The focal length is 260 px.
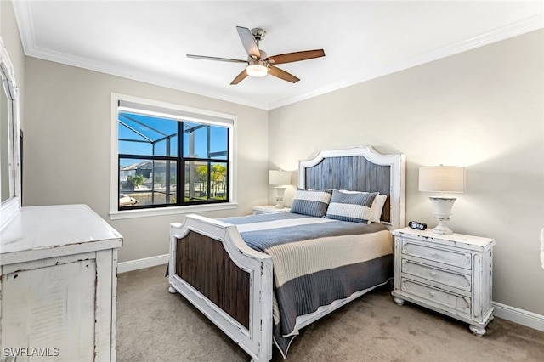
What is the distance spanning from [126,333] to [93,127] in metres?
2.37

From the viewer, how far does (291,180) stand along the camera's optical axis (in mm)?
4496

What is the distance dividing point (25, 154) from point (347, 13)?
3.41 meters

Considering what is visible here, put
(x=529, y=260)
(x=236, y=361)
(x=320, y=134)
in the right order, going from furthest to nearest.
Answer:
(x=320, y=134), (x=529, y=260), (x=236, y=361)

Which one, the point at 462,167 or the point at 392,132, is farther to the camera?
the point at 392,132

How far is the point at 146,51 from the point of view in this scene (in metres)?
2.83

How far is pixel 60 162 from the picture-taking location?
2.96 metres

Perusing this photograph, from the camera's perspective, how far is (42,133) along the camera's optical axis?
112 inches

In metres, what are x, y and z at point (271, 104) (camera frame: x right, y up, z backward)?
(-0.01, 1.39, -4.83)

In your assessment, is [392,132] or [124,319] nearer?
[124,319]

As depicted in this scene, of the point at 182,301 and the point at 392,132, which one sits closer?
the point at 182,301

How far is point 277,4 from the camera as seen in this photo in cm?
206

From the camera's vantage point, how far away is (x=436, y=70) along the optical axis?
2811 millimetres

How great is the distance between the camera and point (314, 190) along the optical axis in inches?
149

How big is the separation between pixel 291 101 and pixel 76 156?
10.3ft

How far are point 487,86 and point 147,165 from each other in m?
4.04

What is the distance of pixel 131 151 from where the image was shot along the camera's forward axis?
3.60 meters

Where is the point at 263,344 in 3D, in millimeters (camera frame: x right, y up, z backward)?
(-55, -1014, -1639)

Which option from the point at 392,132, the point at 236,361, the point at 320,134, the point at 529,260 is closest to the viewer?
the point at 236,361

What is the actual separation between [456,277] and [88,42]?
4.06 metres

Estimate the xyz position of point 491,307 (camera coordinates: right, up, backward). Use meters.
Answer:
(1.91, -1.09, -2.29)

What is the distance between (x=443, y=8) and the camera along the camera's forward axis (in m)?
2.11

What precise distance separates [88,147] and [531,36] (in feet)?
14.9
